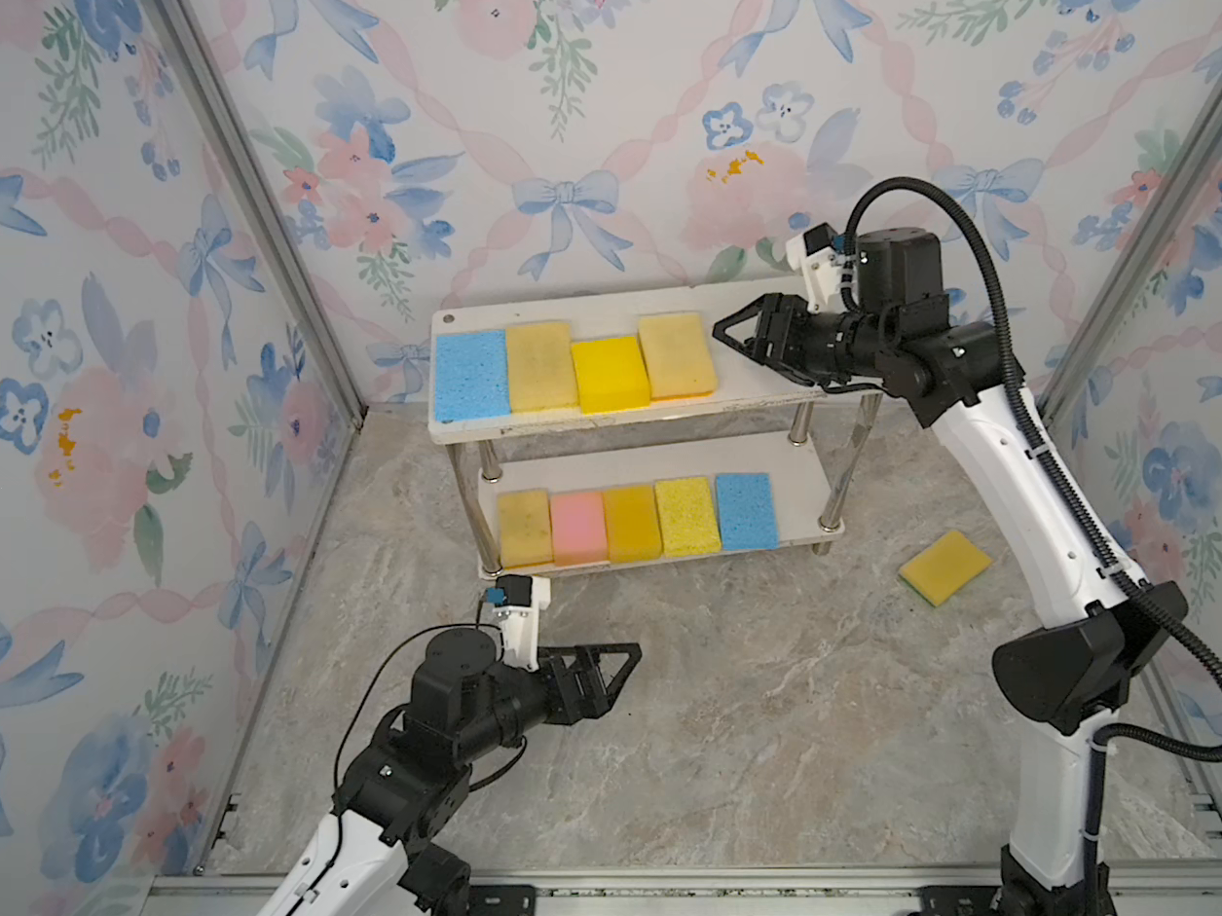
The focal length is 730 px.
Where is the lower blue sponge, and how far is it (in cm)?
(471, 367), 76.6 cm
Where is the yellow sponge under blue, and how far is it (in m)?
(540, 356), 0.768 m
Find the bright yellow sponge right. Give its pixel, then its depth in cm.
(611, 372), 74.8 cm
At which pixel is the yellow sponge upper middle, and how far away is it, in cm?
(525, 518), 98.5 cm
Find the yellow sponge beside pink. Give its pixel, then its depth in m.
(688, 525), 0.986 m
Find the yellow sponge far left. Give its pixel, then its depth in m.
(633, 530), 0.970 m
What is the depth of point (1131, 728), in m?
0.535
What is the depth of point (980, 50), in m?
0.843
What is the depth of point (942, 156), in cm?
93.9
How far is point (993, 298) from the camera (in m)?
0.545
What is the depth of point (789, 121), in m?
0.910
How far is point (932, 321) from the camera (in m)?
0.605
